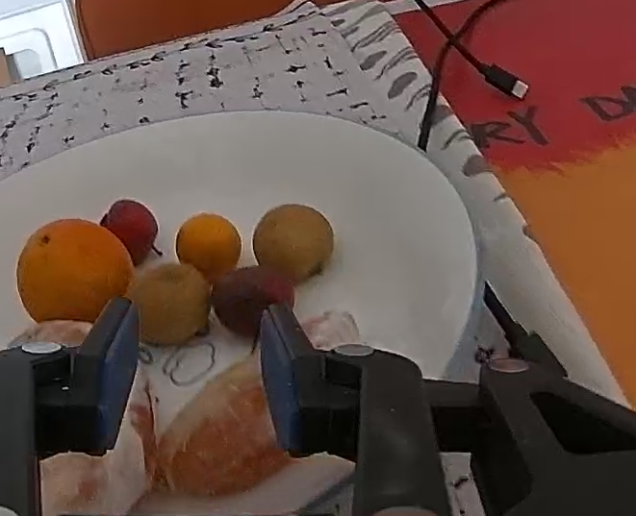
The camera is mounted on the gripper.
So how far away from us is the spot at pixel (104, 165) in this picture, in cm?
28.3 cm
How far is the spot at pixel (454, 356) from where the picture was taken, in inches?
6.3 in
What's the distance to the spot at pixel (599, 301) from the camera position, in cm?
22.8 cm
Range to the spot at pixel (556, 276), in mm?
242 mm
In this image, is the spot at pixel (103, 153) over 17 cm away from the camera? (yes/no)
yes
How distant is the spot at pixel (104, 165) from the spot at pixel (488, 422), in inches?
9.1 in
